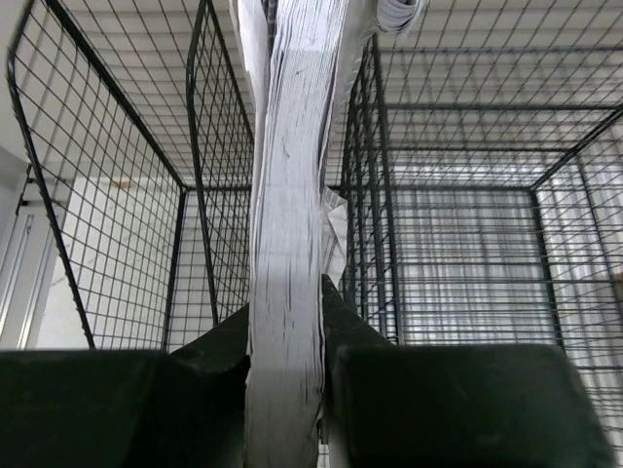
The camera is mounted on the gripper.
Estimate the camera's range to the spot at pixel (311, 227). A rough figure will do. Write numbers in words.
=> Eight centimetres.
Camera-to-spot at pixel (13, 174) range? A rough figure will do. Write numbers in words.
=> Forty-six centimetres.
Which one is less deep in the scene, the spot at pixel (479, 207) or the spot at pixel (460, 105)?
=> The spot at pixel (460, 105).
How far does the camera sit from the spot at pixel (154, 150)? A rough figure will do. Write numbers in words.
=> Thirty-six centimetres.
